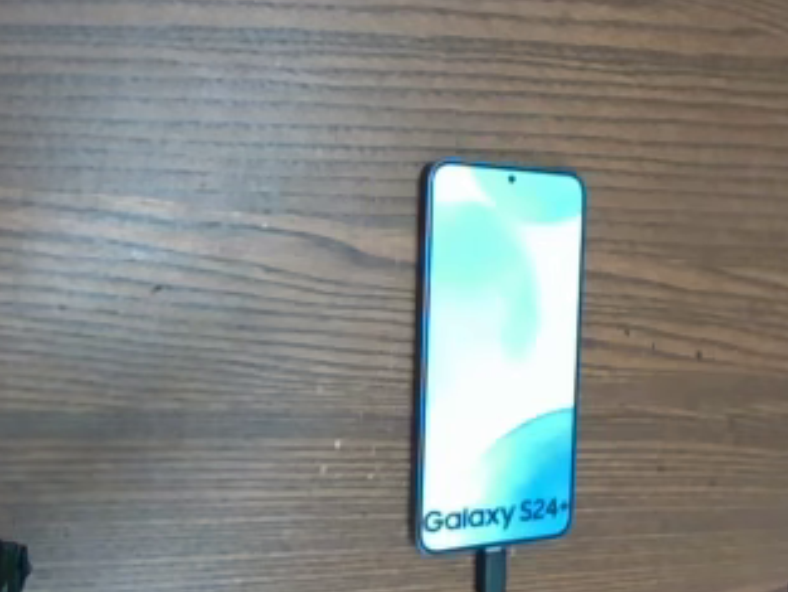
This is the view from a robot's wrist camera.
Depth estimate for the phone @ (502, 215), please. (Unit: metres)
0.336
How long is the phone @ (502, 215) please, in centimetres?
15.6
